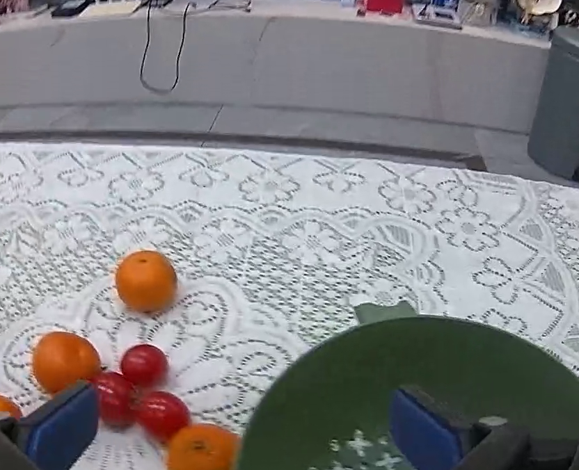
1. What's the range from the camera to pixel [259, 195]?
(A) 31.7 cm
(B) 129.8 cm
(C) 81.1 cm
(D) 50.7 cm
D
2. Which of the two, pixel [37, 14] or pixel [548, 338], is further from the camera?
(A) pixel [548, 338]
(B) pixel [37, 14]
B
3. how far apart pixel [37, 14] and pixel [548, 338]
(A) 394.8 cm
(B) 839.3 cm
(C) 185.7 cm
C
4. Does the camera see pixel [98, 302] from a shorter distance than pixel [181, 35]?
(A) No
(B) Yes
B
